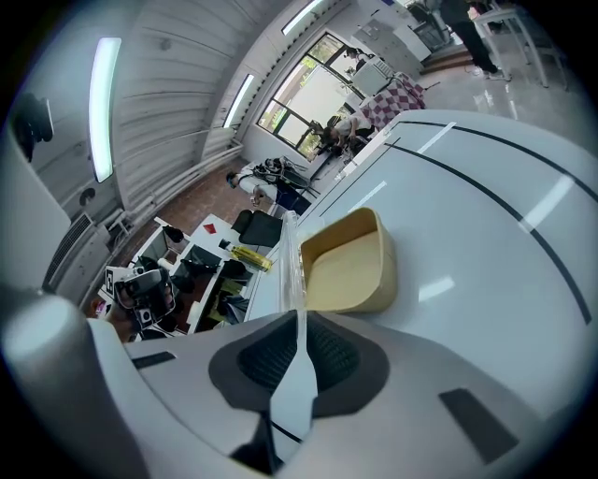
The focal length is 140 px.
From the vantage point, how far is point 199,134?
7.058ft

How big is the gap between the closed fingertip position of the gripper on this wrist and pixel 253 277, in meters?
1.801

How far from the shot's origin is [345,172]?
0.376 metres

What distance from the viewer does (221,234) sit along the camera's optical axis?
180.1 centimetres

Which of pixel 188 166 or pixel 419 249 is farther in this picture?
pixel 188 166

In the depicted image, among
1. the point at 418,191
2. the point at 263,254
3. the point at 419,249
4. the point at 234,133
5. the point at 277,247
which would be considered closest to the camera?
the point at 419,249

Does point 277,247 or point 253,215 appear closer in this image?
point 277,247

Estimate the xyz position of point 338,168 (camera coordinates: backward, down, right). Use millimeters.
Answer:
(-2967, -1612, 852)

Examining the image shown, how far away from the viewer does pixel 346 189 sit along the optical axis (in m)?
0.331

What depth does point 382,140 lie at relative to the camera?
0.285 m

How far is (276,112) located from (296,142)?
114.6 centimetres

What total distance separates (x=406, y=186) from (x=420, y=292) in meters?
0.155

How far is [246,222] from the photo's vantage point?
1.666m

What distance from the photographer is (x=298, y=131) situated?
3.787 meters

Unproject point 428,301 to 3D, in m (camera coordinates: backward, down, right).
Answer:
(-0.095, 0.055, 0.113)

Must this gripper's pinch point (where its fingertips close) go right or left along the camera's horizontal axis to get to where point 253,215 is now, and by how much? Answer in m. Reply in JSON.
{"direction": "left", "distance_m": 0.602}

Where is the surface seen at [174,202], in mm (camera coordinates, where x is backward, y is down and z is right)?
(-2110, -709, -2391)

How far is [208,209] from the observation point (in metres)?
2.518

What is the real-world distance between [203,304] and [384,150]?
1.749 m

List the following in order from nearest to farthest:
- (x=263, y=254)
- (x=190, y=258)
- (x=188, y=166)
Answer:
(x=190, y=258), (x=263, y=254), (x=188, y=166)

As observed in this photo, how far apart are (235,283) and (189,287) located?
65.7 centimetres

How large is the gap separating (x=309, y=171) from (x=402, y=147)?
4.561 m

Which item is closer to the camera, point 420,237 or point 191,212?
point 420,237

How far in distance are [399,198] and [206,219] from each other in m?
2.158

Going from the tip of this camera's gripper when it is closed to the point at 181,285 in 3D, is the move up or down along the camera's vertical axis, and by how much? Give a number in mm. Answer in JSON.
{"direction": "down", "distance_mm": 396}

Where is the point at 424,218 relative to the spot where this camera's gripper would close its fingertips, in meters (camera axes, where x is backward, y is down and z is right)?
(-0.029, -0.079, 0.153)

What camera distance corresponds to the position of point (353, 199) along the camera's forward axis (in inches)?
11.17
